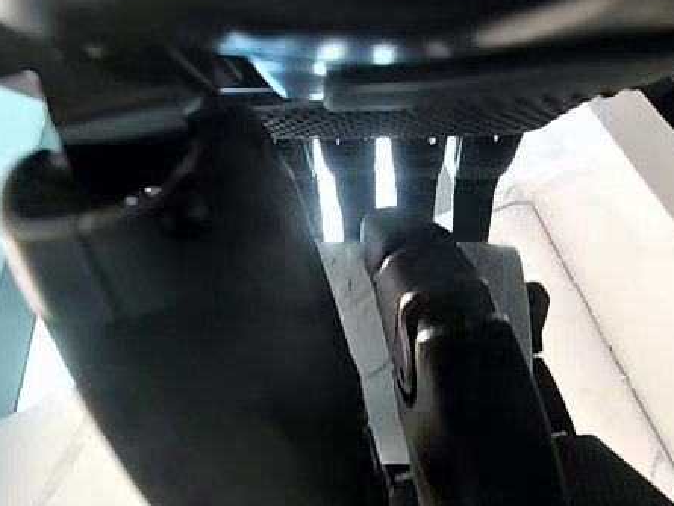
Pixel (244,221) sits 6cm from the camera.
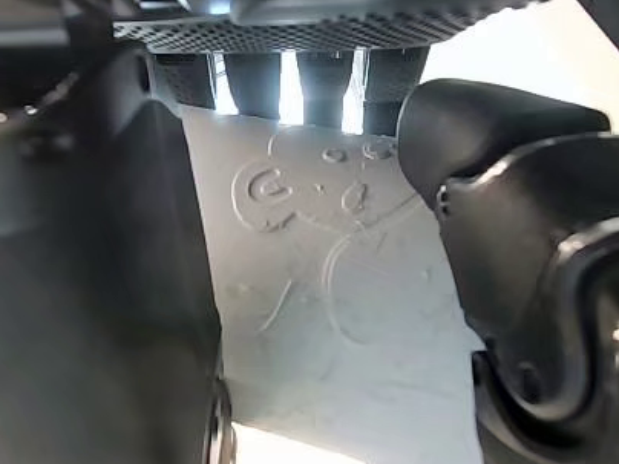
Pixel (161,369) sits 6cm from the camera.
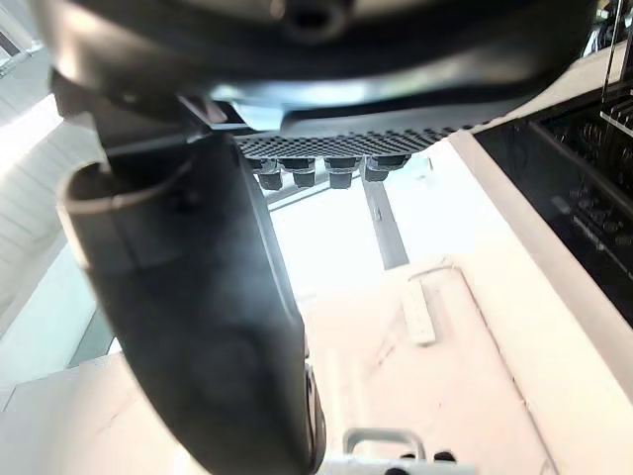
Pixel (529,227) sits 41cm from the camera.
